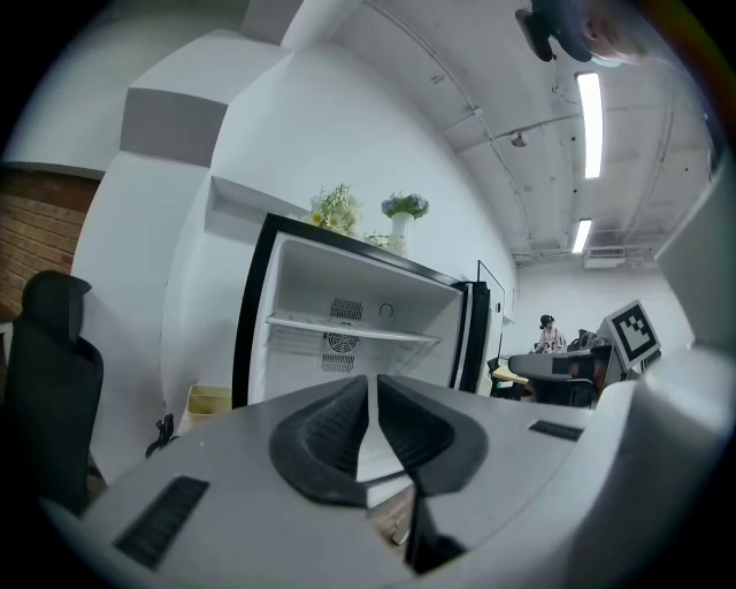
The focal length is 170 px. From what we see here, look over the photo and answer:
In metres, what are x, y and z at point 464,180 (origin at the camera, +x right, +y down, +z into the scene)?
(1.048, -1.236, 1.569)

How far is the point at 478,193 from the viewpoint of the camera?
73.71 inches

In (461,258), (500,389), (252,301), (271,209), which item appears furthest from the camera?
(500,389)

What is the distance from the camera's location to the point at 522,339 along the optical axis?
3.31 metres

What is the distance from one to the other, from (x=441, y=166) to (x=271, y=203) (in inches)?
57.17

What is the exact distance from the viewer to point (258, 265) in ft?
0.61

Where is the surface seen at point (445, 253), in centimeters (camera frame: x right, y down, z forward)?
(57.6, -29.0, 121.7)

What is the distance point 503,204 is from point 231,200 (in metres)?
3.15

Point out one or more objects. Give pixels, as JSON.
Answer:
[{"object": "white shelf", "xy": [344, 329]}]

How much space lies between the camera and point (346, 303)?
17.57 inches

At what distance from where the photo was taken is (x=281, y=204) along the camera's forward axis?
556mm

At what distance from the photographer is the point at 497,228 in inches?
93.89

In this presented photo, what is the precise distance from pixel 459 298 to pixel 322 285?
0.32 meters

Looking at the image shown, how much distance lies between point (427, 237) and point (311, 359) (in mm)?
1002

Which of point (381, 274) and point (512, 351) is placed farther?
point (512, 351)

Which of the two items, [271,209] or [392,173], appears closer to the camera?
[271,209]

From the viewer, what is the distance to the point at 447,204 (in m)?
1.28

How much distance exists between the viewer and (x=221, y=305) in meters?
0.51
